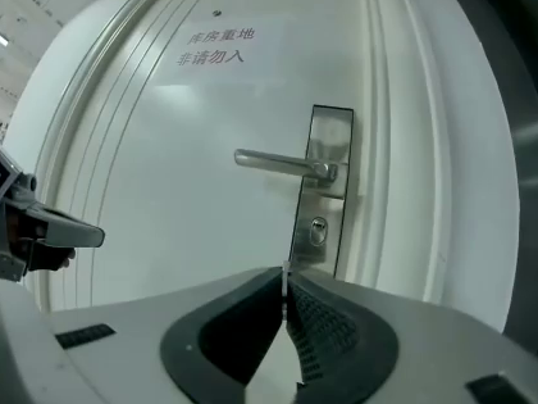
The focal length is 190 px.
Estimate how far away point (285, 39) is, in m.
0.378
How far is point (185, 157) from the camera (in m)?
0.333
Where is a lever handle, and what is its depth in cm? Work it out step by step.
Pixel: (302, 168)
Edge pixels: (234, 155), (337, 174)
Size in the image = √((337 − 234)² + (174 − 155)²) = 105 px
Physical size ≈ 13.3 cm
Depth = focal length × physical size / size in the image = 190 × 13.3 / 105 = 24.1 cm
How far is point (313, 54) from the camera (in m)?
0.359
